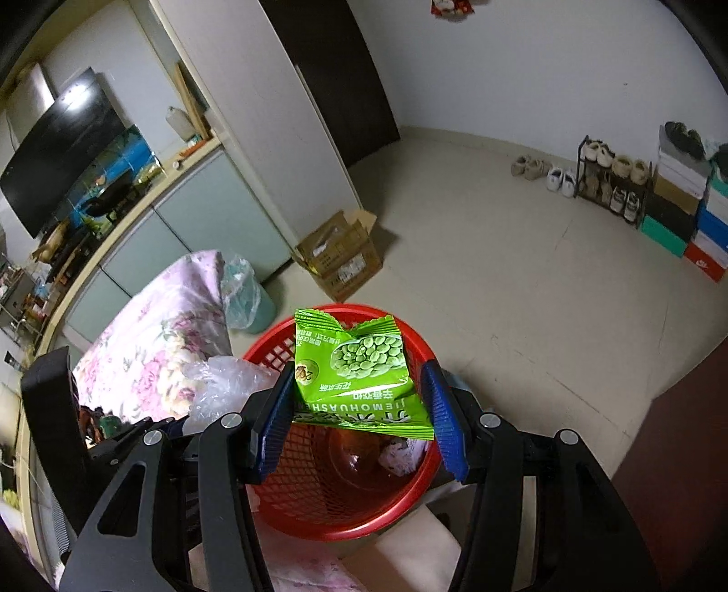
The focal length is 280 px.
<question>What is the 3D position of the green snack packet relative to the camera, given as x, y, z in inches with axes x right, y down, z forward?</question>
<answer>(-0.1, 1.1, 3.8)</answer>
